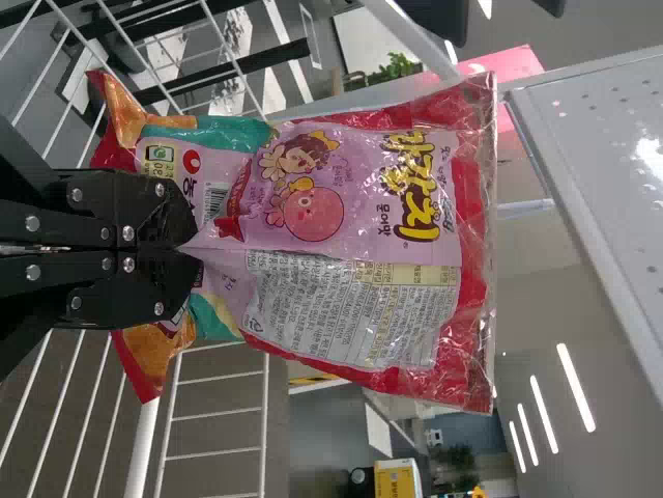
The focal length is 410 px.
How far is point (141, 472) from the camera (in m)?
0.291
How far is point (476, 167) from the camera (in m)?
0.197
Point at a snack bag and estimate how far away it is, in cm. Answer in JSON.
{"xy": [344, 244], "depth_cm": 16.6}
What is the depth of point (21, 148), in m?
0.105
